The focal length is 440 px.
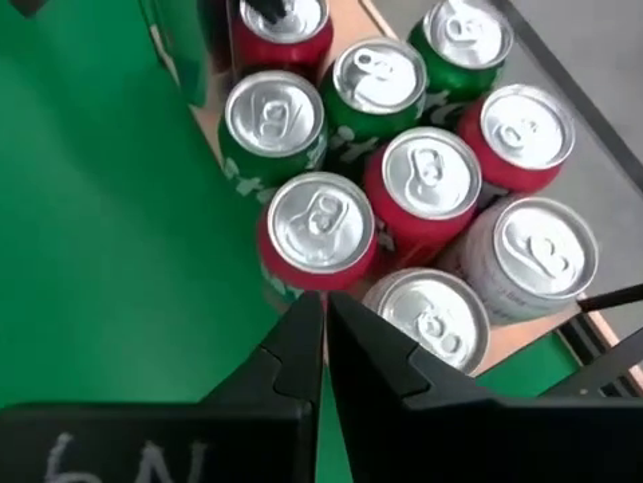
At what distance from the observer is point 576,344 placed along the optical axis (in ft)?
1.267

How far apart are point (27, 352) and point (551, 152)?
1.315 feet

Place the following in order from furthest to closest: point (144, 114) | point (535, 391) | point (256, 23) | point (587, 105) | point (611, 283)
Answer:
point (587, 105)
point (611, 283)
point (144, 114)
point (535, 391)
point (256, 23)

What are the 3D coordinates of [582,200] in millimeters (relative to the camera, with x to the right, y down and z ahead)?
(795, -125, 1385)

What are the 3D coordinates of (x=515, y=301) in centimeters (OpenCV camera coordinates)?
(9.8, 3.0, 22.9)

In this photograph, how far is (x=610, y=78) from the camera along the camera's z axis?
1.550 meters

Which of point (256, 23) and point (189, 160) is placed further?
point (189, 160)

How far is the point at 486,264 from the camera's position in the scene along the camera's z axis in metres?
0.229

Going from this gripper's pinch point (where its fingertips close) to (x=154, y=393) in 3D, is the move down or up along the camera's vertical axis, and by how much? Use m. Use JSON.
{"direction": "down", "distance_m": 0.104}

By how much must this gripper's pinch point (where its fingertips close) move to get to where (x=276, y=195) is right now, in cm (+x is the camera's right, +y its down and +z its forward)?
(-2.6, -4.2, 11.6)

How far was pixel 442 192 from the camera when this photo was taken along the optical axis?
0.235 metres

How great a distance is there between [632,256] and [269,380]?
1580mm

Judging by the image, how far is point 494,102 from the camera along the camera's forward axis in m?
0.258

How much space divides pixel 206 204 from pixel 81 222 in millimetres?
112

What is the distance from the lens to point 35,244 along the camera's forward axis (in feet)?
1.186

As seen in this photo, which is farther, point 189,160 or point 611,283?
point 611,283

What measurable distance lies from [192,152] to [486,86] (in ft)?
0.857

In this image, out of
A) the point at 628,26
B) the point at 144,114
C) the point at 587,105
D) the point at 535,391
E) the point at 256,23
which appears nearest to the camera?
the point at 256,23

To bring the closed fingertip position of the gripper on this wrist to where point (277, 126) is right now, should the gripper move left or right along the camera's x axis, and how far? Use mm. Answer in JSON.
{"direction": "left", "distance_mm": 27}

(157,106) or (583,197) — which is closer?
(157,106)

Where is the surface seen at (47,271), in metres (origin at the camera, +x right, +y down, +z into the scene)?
(-0.235, 0.026, 0.356)

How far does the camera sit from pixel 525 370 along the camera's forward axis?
0.379m

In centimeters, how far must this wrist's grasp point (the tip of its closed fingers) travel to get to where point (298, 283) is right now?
11.9

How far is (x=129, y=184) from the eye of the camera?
38.9cm

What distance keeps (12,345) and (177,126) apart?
0.782 feet

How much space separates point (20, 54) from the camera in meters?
0.416

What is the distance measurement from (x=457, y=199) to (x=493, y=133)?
4.8cm
